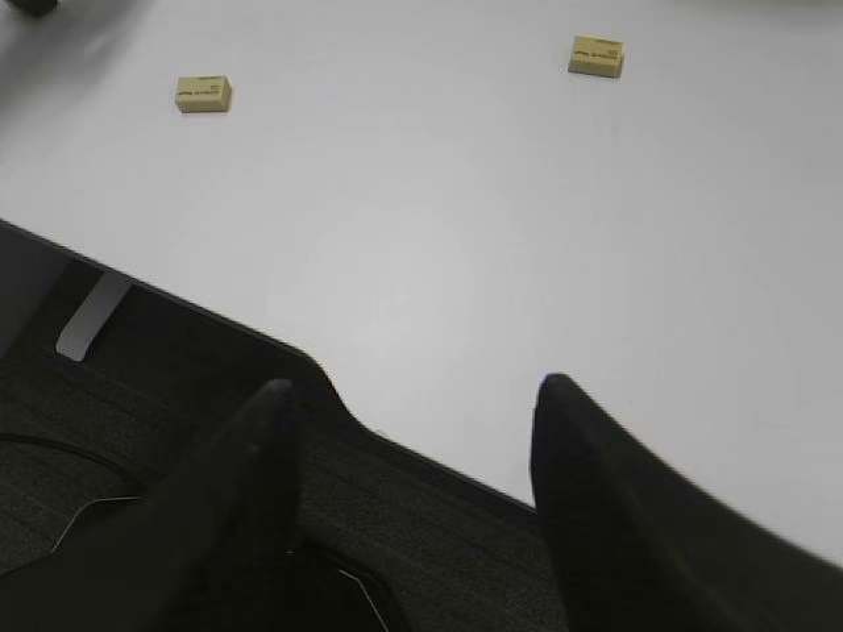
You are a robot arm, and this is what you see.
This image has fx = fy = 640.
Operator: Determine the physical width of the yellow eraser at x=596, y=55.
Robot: 32 mm wide.
